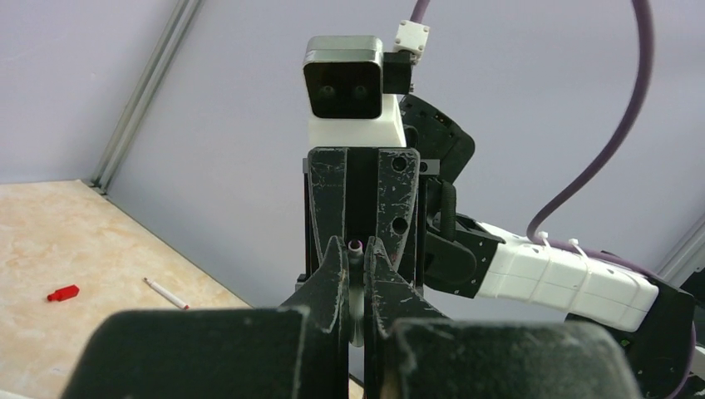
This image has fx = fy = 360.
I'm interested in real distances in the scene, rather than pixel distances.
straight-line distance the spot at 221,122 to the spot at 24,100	305 millimeters
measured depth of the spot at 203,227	775 millimeters
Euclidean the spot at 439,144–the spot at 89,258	574 millimeters
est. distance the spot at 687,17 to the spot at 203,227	964 millimeters
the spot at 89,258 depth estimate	556 millimeters
